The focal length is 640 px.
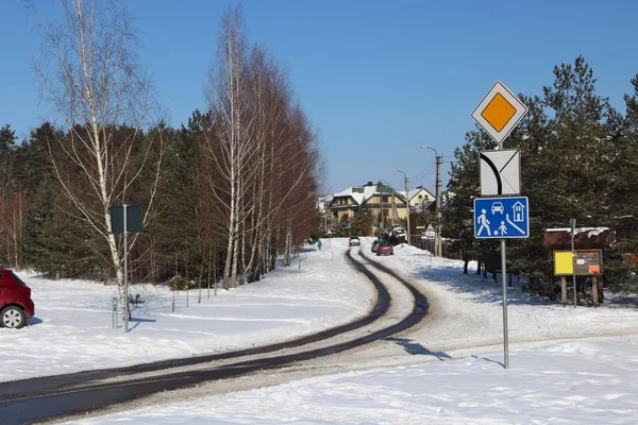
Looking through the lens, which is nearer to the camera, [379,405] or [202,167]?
[379,405]

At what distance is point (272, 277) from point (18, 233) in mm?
34879

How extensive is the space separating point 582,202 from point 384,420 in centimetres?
1777

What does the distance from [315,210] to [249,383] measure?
43224 millimetres

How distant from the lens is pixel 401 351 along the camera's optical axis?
13.9m

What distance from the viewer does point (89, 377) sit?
1109 cm

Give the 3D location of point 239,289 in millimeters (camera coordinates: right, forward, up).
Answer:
(-3730, 29984, -3630)

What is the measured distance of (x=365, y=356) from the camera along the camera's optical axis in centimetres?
1320

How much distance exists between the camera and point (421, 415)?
283 inches

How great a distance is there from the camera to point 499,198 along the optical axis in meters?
9.55

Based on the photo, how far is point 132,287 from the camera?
125ft

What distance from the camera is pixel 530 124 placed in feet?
87.0

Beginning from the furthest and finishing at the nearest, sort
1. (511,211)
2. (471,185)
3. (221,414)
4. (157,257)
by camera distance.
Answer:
(157,257)
(471,185)
(511,211)
(221,414)

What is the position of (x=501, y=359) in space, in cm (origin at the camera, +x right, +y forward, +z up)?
(317, 1107, -256)

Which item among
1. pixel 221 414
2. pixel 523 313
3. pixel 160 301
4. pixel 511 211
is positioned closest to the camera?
pixel 221 414

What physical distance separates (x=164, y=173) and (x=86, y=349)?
25.8 meters

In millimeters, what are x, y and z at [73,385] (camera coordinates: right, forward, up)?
(-3975, 10328, -2803)

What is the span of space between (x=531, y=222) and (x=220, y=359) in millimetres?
15063

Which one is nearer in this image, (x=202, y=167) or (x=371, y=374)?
(x=371, y=374)

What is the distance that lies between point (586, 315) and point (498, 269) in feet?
43.3

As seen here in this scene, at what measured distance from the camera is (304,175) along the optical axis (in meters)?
41.4

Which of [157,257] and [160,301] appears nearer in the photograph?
[160,301]

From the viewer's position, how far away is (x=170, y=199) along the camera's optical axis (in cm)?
3734
